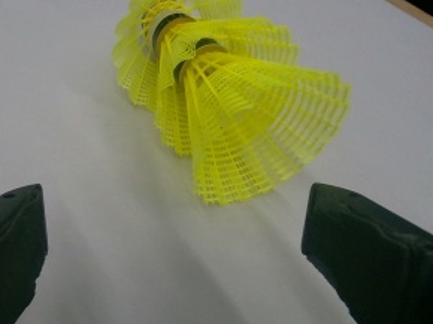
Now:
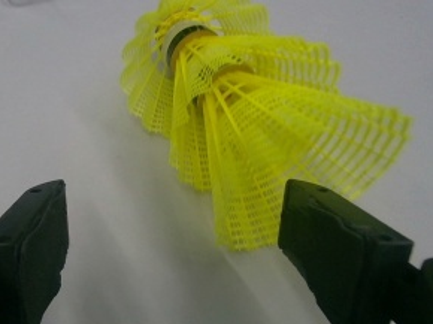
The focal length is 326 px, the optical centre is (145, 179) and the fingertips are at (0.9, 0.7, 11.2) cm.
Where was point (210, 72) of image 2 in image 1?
[190, 53]
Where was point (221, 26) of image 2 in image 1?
[201, 15]
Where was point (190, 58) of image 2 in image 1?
[174, 39]
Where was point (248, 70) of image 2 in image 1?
[223, 51]
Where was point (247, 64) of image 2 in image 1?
[222, 47]
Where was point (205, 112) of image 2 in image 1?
[187, 81]
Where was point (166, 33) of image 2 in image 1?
[152, 20]
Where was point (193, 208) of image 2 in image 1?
[173, 170]
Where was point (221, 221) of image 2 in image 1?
[198, 183]
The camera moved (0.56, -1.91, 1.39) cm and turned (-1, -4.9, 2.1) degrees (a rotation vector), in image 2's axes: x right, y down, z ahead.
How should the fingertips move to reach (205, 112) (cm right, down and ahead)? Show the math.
In image 1: (187, 81)
Lens distortion: small
Without the rotation = (187, 81) rotated by (1, 4.9, -2.1) degrees = (212, 71)
Disparity in y = 71 - 112 = -41 px
Pixels from centre = 71 - 179 = -108 px
Depth = (focal length * move down - pixels from centre * move ahead) / disparity = (326 * (-1.91) - (-108) * 1.39) / (-41) = (-622.66 - (-150.12)) / (-41) = -472.54 / (-41) = 11.5 cm
Right of the camera = (x - centre x) * depth / focal length = (205 - 145) * 11.5 / 326 = 2.1 cm
Down from the camera = (y - centre y) * depth / focal length = (112 - 179) * 11.5 / 326 = -2.4 cm
From the fingertips = (right, down, depth) - fingertips = (2.1, -2.4, 11.5) - (0.9, 0.7, 11.2) = (1.2, -3.1, 0.3) cm
If I closed now, would that point be between the fingertips? no
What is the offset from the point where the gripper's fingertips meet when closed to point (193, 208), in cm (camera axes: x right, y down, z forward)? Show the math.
In image 1: (173, 170)
Lens distortion: small
Without the rotation = (173, 170) rotated by (1, 4.9, -2.1) degrees = (201, 163)
Disparity in y = 163 - 208 = -45 px
Pixels from centre = 163 - 179 = -16 px
Depth = (focal length * move down - pixels from centre * move ahead) / disparity = (326 * (-1.91) - (-16) * 1.39) / (-45) = (-622.66 - (-22.24)) / (-45) = -600.42 / (-45) = 13.3 cm
Right of the camera = (x - centre x) * depth / focal length = (193 - 145) * 13.3 / 326 = 2.0 cm
Down from the camera = (y - centre y) * depth / focal length = (208 - 179) * 13.3 / 326 = 1.2 cm
From the fingertips = (right, down, depth) - fingertips = (2.0, 1.2, 13.3) - (0.9, 0.7, 11.2) = (1.1, 0.5, 2.1) cm
If I closed now, would that point be between the fingertips? no
